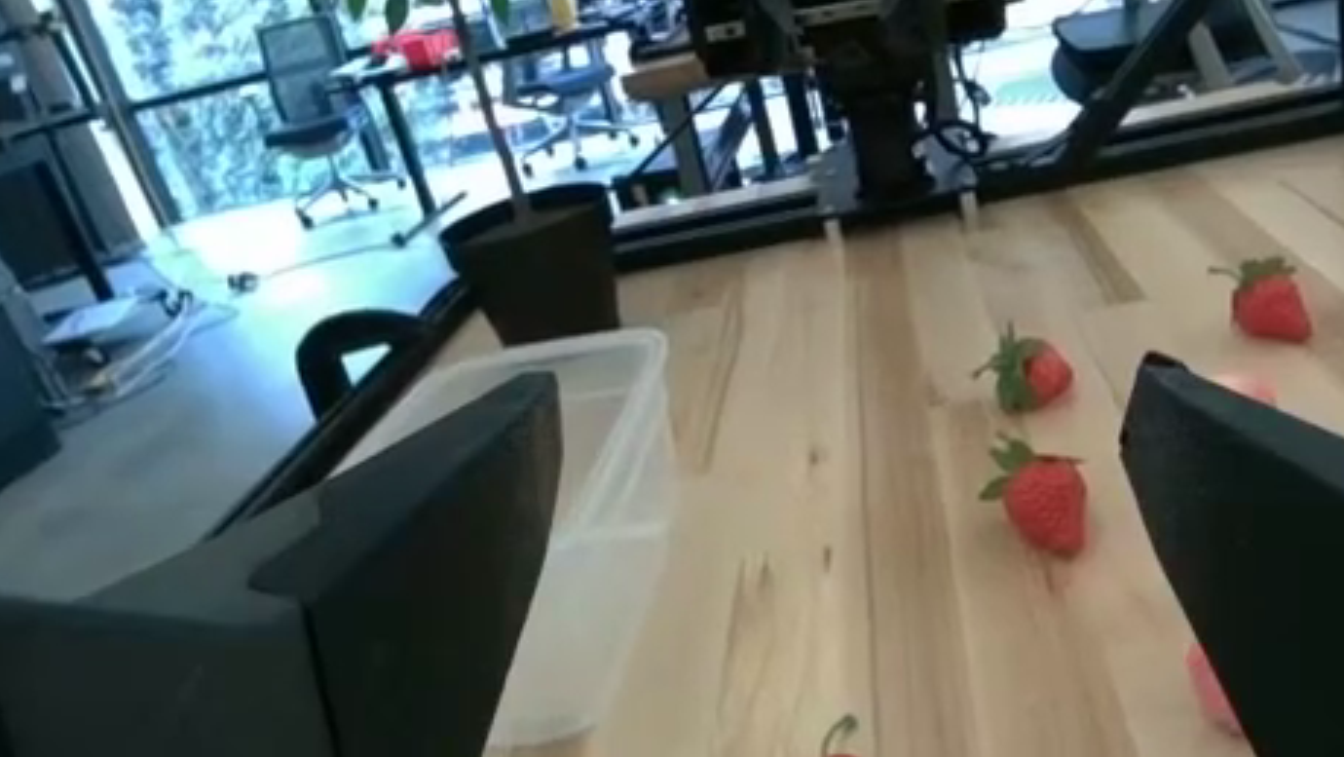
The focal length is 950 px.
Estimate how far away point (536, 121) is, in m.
3.787
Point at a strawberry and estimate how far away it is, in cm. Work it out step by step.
Pixel: (1041, 492)
Edges: (1024, 535), (1052, 458)
Size in the image = √((1052 − 1024)² + (535 − 458)²) = 82 px
Actual size ≈ 3.1 cm
Distance from the camera = focal length × actual size / size in the image = 950 × 3.1 / 82 = 35.9 cm
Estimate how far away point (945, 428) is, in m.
0.457
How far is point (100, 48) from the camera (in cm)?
421.0
